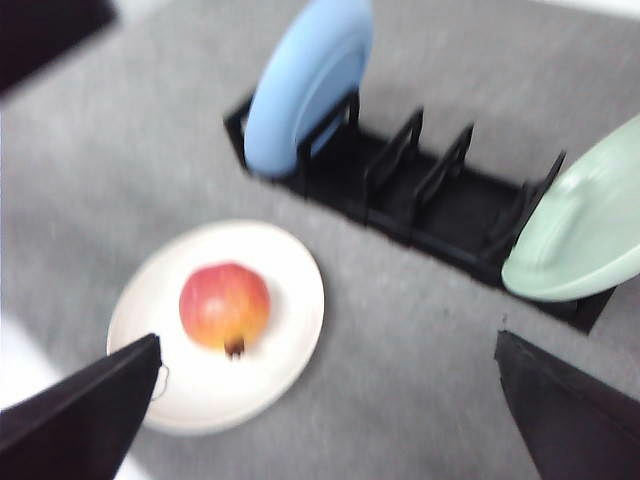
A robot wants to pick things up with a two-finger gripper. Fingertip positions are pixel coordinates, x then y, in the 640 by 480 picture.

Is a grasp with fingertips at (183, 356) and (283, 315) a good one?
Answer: No

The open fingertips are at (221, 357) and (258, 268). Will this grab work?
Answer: Yes

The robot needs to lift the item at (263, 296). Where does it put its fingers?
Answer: [[182, 338], [270, 277]]

